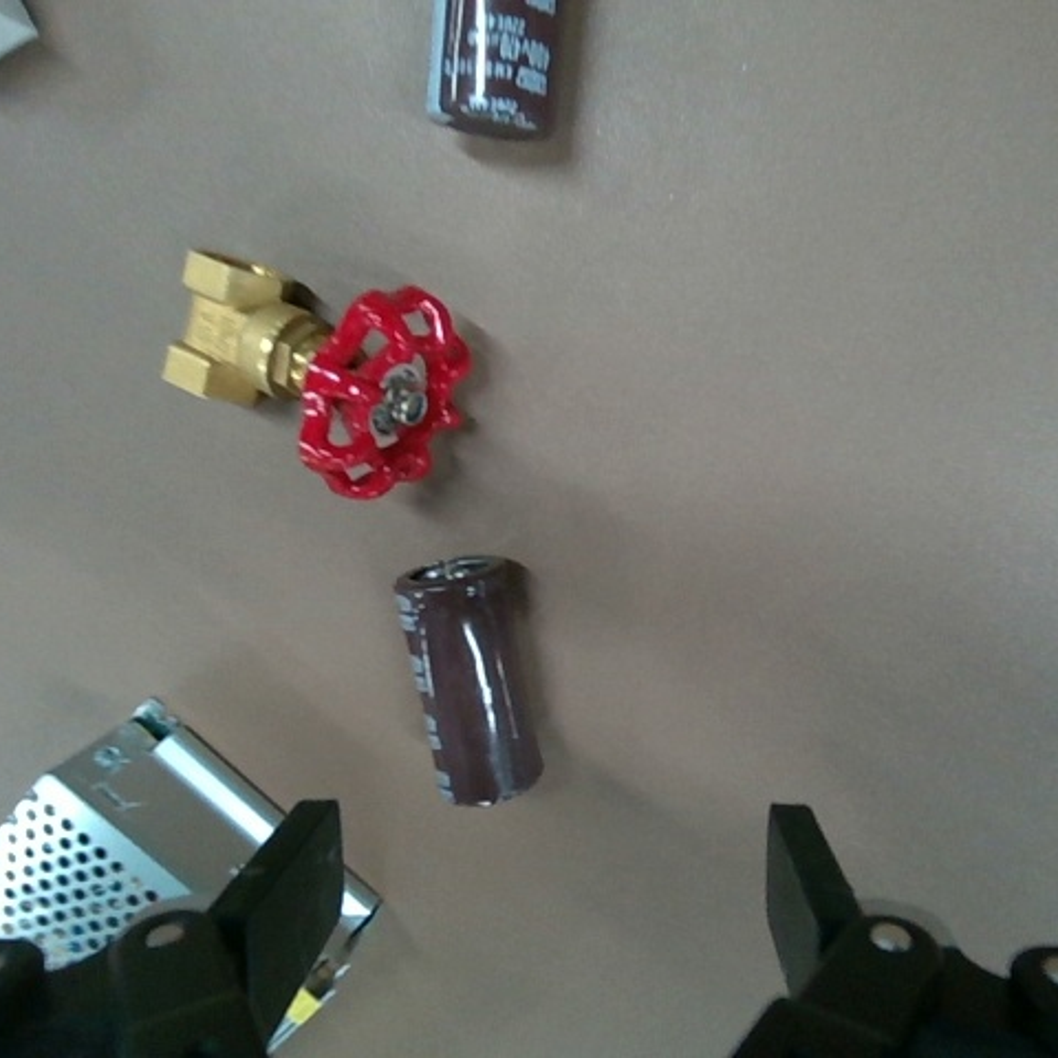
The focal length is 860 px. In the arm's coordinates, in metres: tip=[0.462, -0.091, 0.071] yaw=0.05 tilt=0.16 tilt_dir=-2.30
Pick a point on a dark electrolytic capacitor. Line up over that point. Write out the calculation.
Dark electrolytic capacitor: pixel (468, 682)
Going straight down, the gripper lands at: (603, 699)
Offset right in the image ≈ -0.032 m
Offset up in the image ≈ 0.014 m
Image right, in the arm's axes = (cos(yaw), sin(yaw)) = (cos(0.05), sin(0.05)) = (0.999, 0.050)
Image up, in the arm's axes = (-sin(yaw), cos(yaw)) = (-0.050, 0.999)
Move = offset right · image right + offset up · image up = -0.032 · (0.999, 0.050) + 0.014 · (-0.050, 0.999) = (-0.033, 0.012) m
Goal = tip + move = (0.462, -0.091) + (-0.033, 0.012) = (0.429, -0.079) m
Length of the move = √((-0.033)² + 0.012²) = 0.035 m
Lined up already (within 0.02 m)? 0.035 ≥ 0.02, so no
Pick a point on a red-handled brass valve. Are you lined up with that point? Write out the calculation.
Red-handled brass valve: pixel (378, 393)
Going straight down, the gripper lands at: (603, 699)
Offset right in the image ≈ -0.043 m
Offset up in the image ≈ 0.088 m
Image right, in the arm's axes = (cos(yaw), sin(yaw)) = (cos(0.05), sin(0.05)) = (0.999, 0.050)
Image up, in the arm's axes = (-sin(yaw), cos(yaw)) = (-0.050, 0.999)
Move = offset right · image right + offset up · image up = -0.043 · (0.999, 0.050) + 0.088 · (-0.050, 0.999) = (-0.047, 0.086) m
Goal = tip + move = (0.462, -0.091) + (-0.047, 0.086) = (0.415, -0.005) m
Length of the move = √((-0.047)² + 0.086²) = 0.098 m
Lined up (within 0.02 m)? 0.098 ≥ 0.02, so no
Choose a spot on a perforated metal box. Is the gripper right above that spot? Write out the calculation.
Perforated metal box: pixel (104, 825)
Going straight down, the gripper lands at: (603, 699)
Offset right in the image ≈ -0.133 m
Offset up in the image ≈ -0.026 m
Image right, in the arm's axes = (cos(yaw), sin(yaw)) = (cos(0.05), sin(0.05)) = (0.999, 0.050)
Image up, in the arm's axes = (-sin(yaw), cos(yaw)) = (-0.050, 0.999)
Move = offset right · image right + offset up · image up = -0.133 · (0.999, 0.050) + (-0.026) · (-0.050, 0.999) = (-0.132, -0.033) m
Goal = tip + move = (0.462, -0.091) + (-0.132, -0.033) = (0.330, -0.124) m
Length of the move = √((-0.132)² + (-0.033)²) = 0.136 m
Lined up (within 0.02 m)? 0.136 ≥ 0.02, so no
